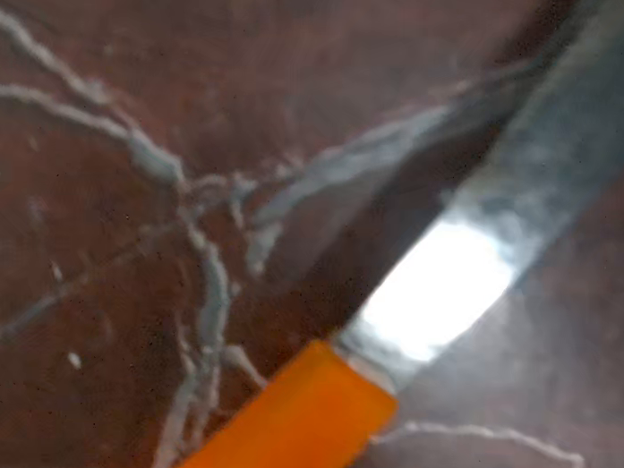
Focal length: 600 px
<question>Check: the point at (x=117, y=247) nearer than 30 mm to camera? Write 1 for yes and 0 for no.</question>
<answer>0</answer>
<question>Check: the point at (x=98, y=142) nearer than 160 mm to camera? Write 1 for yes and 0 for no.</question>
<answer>1</answer>
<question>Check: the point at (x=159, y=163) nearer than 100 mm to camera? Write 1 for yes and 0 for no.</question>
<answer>1</answer>
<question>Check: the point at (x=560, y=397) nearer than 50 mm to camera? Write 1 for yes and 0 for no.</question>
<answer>0</answer>
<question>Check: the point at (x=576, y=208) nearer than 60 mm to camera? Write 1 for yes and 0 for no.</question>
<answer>0</answer>
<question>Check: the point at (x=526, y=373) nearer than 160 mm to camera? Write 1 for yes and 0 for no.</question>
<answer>1</answer>
